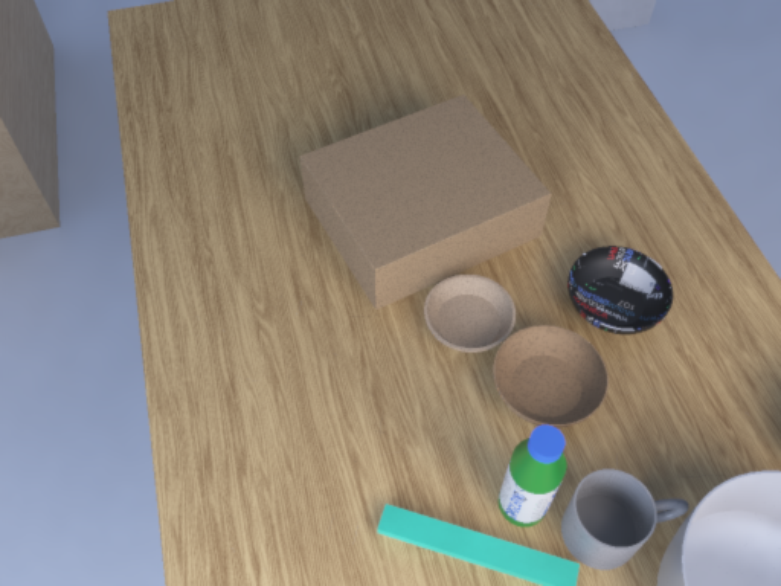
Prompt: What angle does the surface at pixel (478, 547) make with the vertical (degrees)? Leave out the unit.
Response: 90

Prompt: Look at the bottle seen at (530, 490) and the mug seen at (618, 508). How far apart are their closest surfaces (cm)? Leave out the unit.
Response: 1.6

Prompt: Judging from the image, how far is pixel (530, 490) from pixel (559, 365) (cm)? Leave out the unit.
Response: 21.3

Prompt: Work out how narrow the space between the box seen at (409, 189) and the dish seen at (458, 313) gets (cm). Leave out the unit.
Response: 1.4

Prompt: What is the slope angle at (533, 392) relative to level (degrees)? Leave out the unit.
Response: 0

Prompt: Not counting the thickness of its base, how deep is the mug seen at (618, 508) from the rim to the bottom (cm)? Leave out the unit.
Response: 6.4

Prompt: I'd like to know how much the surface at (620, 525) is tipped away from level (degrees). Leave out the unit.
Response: 0

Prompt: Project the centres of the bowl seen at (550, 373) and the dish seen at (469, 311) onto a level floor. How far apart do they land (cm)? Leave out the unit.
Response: 12.0

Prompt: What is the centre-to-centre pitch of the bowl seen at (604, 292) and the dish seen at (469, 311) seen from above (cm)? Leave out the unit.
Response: 18.0

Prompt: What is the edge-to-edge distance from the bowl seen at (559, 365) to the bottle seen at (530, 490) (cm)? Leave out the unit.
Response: 5.1

